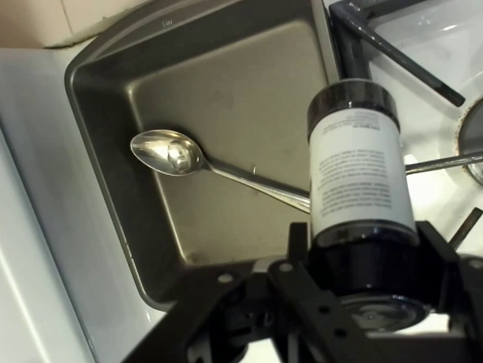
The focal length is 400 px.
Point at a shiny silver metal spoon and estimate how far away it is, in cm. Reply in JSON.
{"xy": [164, 147], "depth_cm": 33.3}
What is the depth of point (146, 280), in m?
0.348
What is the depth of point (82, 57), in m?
0.299
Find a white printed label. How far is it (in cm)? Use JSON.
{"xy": [360, 192], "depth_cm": 14.4}
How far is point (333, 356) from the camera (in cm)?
7.9
